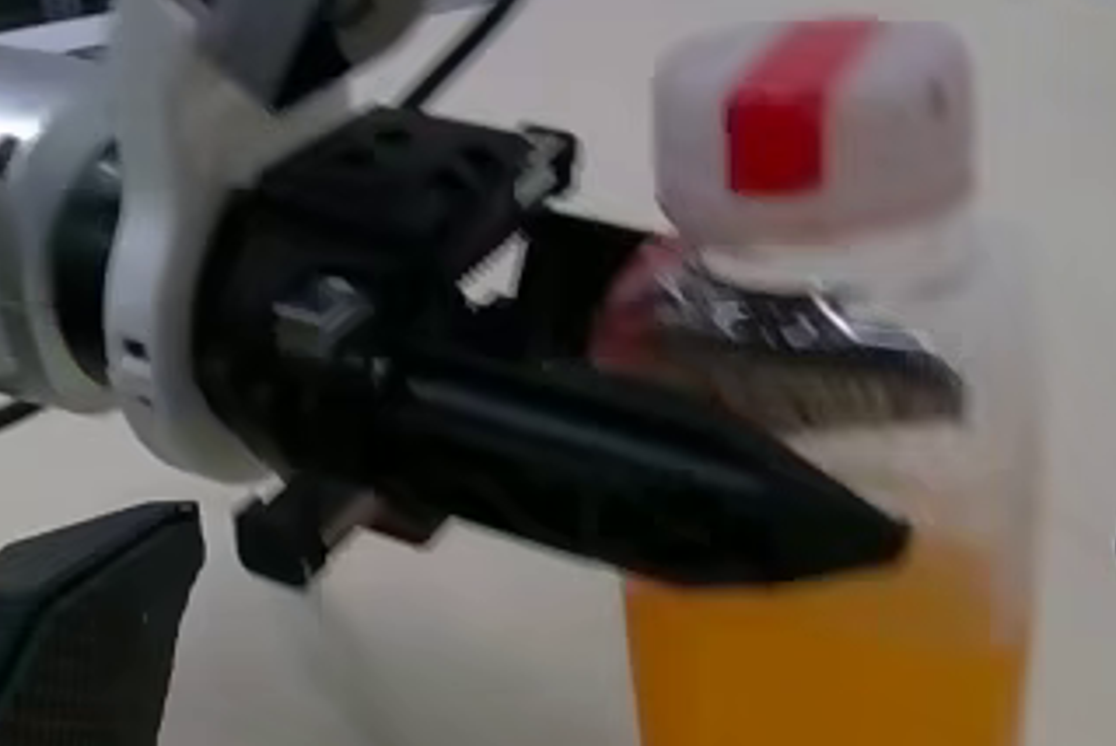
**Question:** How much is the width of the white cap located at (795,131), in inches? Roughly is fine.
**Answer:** Approx. 1 inch.

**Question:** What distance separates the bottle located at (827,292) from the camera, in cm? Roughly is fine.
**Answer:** Approx. 16 centimeters.

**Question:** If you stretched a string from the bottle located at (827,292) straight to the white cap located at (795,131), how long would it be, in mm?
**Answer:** Approx. 21 millimeters.

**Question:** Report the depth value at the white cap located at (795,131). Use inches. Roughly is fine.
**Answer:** Approx. 6 inches.

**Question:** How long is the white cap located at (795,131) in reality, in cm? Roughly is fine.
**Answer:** Approx. 4 centimeters.

